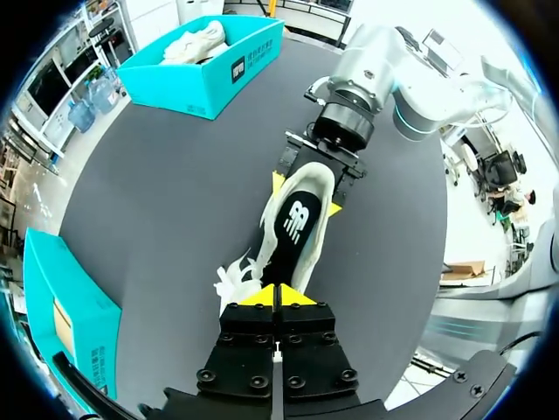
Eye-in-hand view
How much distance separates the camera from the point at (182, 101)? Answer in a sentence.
The image puts the point at (182, 101) at a depth of 29.2 cm.
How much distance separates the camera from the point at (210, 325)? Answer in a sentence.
The image puts the point at (210, 325) at a depth of 24.8 cm.
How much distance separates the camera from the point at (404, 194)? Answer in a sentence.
The image puts the point at (404, 194) at a depth of 35.7 cm.
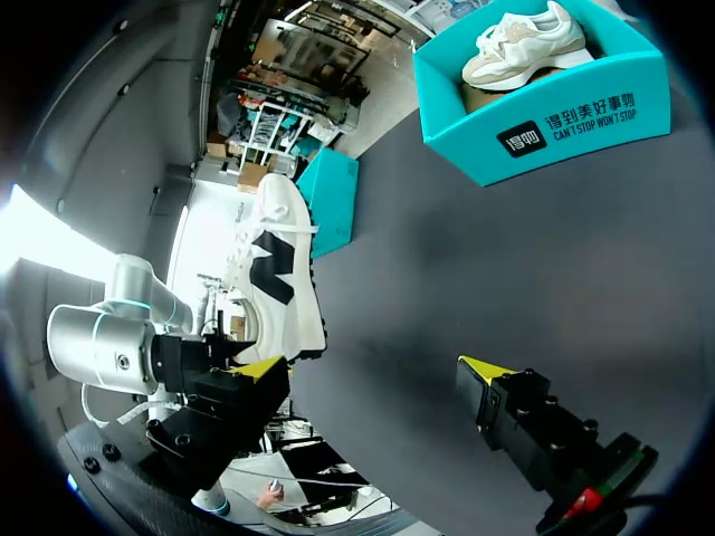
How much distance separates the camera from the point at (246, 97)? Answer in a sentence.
The image puts the point at (246, 97) at a depth of 217.6 cm.
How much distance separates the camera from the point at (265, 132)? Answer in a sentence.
The image puts the point at (265, 132) at a depth of 300.5 cm.
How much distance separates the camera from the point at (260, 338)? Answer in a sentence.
The image puts the point at (260, 338) at a depth of 26.1 cm.
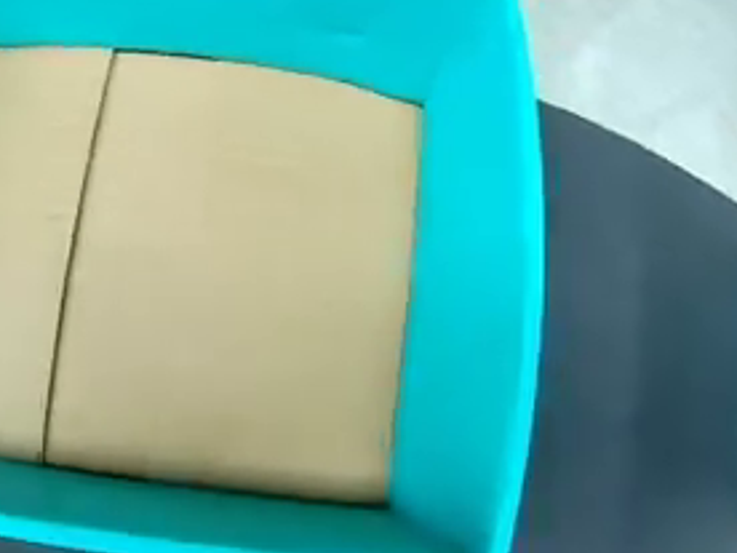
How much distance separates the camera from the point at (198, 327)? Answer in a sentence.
The image puts the point at (198, 327) at a depth of 31.7 cm.
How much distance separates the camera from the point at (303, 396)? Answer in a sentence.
The image puts the point at (303, 396) at a depth of 32.7 cm.
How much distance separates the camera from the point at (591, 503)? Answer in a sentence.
The image puts the point at (591, 503) at a depth of 38.0 cm.
